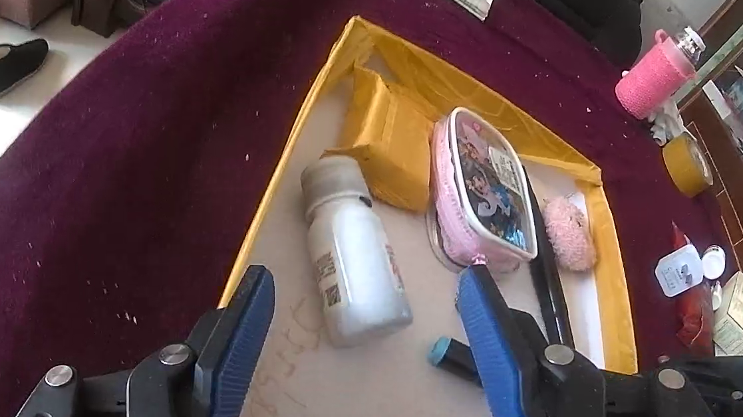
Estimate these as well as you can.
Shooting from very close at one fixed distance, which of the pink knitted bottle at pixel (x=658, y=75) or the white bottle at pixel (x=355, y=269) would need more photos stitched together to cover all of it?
the pink knitted bottle

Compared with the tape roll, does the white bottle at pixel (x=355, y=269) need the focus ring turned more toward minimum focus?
yes

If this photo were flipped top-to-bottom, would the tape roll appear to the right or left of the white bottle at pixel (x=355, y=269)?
right

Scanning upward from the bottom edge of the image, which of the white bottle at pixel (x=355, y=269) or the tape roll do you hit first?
the white bottle

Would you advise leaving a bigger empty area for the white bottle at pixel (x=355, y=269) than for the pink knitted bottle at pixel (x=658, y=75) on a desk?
no

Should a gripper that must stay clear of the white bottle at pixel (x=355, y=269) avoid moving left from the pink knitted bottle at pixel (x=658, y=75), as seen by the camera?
yes

